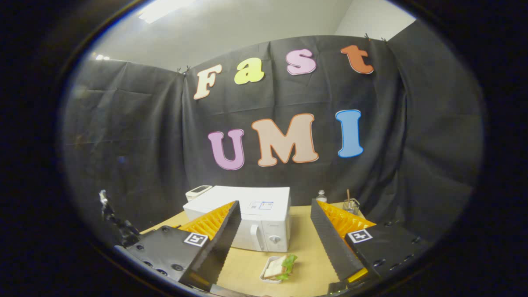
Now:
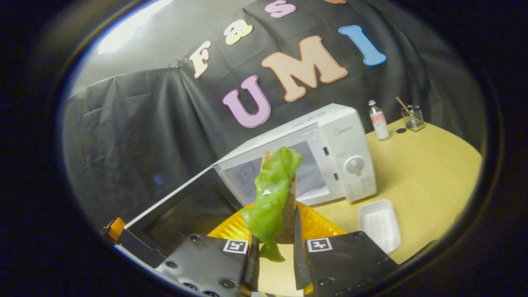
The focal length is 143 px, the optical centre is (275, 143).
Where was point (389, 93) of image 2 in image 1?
[345, 183]
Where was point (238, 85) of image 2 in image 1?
[225, 130]
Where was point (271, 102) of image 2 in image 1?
[246, 159]
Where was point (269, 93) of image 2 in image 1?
[248, 151]
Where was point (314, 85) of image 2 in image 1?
[285, 161]
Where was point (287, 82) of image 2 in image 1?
[265, 150]
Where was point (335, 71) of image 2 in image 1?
[308, 154]
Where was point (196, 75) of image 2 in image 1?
[195, 97]
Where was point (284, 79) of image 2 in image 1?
[263, 146]
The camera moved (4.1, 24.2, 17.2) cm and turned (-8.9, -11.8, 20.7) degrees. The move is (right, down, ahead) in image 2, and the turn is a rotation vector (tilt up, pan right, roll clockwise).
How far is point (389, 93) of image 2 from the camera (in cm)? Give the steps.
In image 1: (345, 183)
Lens distortion: too large to triangulate
Estimated depth ≈ 50.6 cm
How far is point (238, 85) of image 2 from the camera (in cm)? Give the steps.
In image 1: (225, 130)
Lens distortion: too large to triangulate
Estimated depth ≈ 77.2 cm
